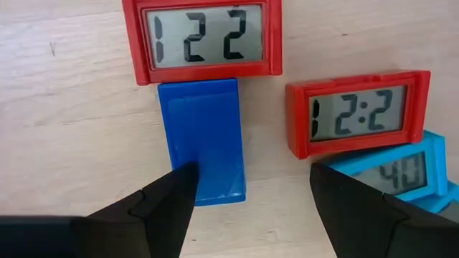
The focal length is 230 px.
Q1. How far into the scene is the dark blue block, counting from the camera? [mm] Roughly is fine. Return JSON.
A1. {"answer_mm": 101}

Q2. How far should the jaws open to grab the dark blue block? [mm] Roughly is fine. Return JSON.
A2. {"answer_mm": 32}

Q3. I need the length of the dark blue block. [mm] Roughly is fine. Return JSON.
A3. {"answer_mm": 58}

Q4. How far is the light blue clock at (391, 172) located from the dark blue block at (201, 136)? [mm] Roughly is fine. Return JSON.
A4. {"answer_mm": 94}

